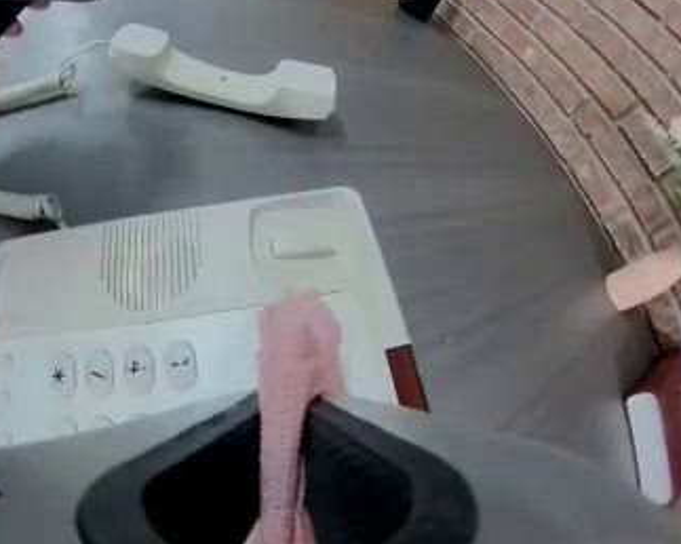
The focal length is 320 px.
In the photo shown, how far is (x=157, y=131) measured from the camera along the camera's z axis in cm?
21.0

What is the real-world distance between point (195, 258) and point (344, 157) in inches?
7.58

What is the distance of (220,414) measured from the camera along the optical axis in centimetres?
8.4

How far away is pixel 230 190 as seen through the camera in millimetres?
219

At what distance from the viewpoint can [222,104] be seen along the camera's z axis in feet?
0.796

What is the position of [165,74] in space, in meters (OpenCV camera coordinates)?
(-0.142, -0.164, 0.207)

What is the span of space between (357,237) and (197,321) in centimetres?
8.7

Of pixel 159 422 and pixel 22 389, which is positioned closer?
pixel 159 422

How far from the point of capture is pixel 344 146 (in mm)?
291

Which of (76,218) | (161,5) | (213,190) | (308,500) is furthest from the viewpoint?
(161,5)

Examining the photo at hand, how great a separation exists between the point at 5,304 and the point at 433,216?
33.0 centimetres

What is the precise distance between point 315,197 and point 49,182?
18.7 centimetres

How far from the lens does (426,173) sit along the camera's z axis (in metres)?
0.327

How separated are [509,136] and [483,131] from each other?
0.242 feet

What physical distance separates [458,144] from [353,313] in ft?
1.090

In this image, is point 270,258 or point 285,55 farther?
point 285,55

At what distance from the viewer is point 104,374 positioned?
11.1 cm

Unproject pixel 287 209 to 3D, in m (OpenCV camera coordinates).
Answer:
(-0.027, -0.032, 0.160)

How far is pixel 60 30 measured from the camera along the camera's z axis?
7.88 inches

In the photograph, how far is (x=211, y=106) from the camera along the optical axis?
244 millimetres

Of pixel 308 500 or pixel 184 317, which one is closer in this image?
pixel 308 500

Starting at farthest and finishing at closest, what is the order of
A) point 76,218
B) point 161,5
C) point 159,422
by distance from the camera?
point 161,5 → point 76,218 → point 159,422

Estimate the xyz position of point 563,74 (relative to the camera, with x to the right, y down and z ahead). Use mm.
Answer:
(432, -345, 478)
